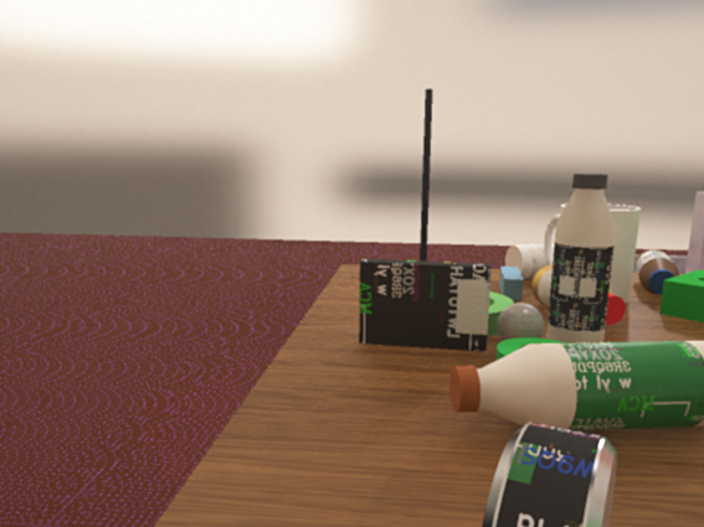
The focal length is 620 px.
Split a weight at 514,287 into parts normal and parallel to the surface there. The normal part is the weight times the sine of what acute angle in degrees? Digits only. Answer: 0
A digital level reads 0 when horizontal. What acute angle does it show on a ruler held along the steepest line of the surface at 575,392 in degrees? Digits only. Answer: 75
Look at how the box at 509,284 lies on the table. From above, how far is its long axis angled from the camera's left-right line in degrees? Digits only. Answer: 80
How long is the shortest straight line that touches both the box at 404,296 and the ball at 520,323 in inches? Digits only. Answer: 0.4
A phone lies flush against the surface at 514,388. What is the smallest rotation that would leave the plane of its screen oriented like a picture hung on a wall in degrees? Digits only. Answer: 19
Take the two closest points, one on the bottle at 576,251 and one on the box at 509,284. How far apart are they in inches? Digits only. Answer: 4.9
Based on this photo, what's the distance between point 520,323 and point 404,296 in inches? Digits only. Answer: 4.2
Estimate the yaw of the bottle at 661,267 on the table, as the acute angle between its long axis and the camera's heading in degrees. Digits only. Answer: 20
